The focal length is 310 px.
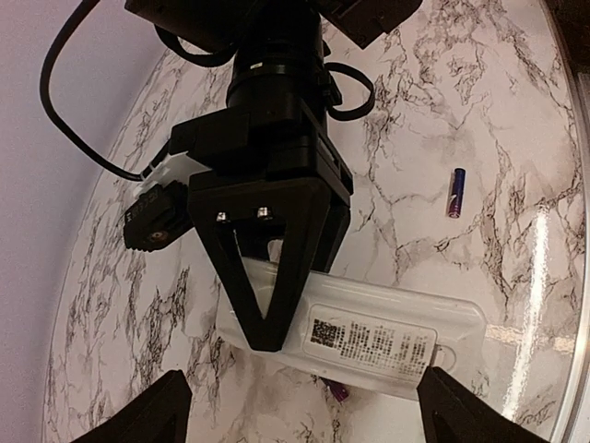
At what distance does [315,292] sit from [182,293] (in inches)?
9.40

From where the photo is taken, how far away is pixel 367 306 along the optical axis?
5.03 inches

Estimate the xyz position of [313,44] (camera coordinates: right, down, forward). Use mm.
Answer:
(8, -107, 161)

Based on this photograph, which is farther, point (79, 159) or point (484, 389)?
point (79, 159)

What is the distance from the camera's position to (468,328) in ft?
0.362

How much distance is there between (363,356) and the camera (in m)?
0.123

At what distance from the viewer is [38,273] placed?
0.437 metres

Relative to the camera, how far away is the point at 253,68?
0.487ft

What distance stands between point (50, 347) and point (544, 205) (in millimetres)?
758

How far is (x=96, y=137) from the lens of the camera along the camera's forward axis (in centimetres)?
51.4

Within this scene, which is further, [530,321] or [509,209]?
[509,209]

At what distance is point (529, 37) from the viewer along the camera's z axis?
0.825 feet

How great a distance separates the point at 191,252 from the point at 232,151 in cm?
24.9

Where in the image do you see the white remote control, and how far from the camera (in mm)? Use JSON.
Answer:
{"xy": [387, 337], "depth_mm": 120}

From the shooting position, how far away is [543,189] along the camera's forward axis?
0.209 meters

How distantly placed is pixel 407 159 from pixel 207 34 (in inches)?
8.02

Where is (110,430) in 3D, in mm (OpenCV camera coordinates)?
(-46, 48, 54)

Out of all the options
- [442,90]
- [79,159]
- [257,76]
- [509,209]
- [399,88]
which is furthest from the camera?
[79,159]
